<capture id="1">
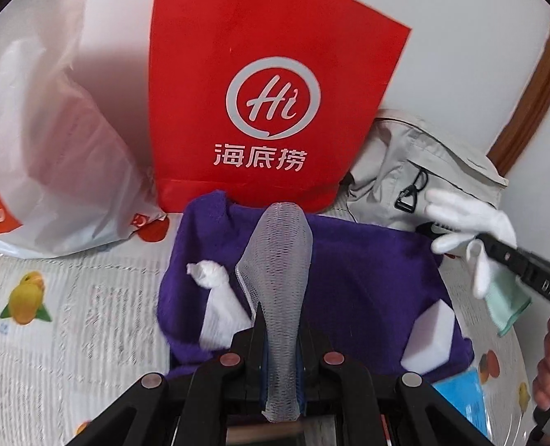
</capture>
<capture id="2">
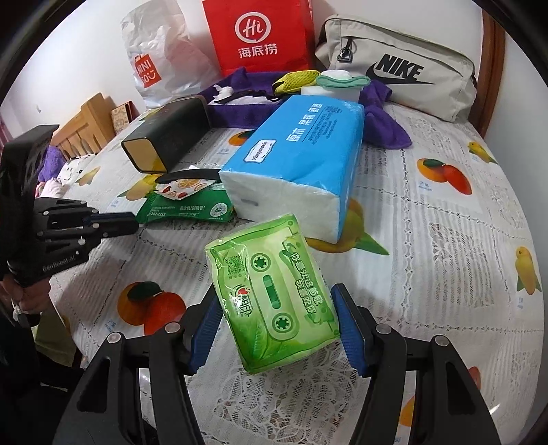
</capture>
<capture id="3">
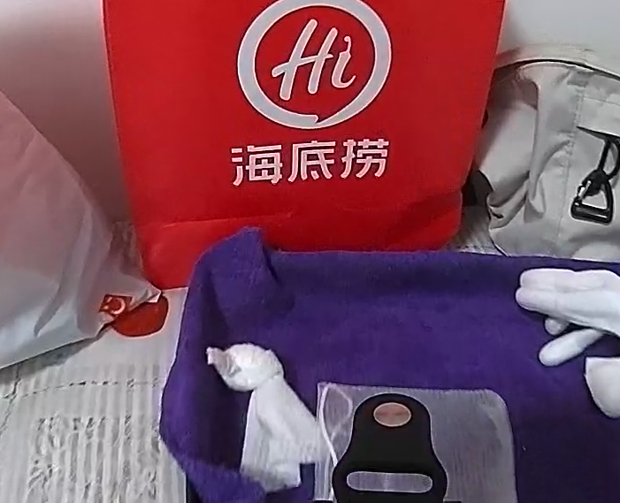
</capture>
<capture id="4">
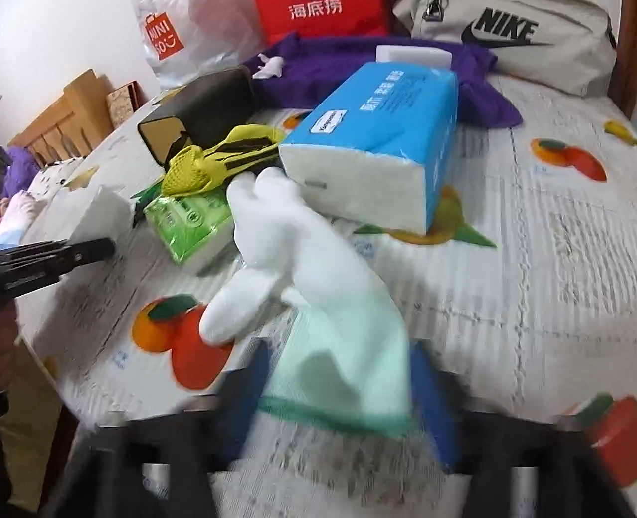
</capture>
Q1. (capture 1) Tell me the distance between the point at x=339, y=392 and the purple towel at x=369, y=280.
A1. 256 mm.

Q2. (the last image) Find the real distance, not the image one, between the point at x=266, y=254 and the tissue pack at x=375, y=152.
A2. 76 mm.

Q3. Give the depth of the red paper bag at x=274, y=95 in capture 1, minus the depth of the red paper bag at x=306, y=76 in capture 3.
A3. -92 mm.

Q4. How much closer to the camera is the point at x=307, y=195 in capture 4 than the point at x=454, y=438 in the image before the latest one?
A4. 73 mm.

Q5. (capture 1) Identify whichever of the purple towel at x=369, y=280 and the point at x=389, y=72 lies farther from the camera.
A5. The purple towel at x=369, y=280.

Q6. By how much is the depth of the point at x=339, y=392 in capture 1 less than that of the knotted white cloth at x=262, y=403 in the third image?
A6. 212 mm.

